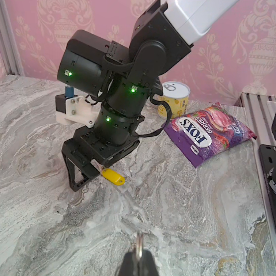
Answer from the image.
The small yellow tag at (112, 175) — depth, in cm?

about 47.1 centimeters

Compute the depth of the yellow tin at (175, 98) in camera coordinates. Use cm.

about 56.5 centimeters

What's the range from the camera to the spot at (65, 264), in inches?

about 14.2 inches

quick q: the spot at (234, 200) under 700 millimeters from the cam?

yes

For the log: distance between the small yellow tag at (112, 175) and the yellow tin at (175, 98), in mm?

about 225 millimeters

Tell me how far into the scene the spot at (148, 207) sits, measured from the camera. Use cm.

about 42.7 centimeters

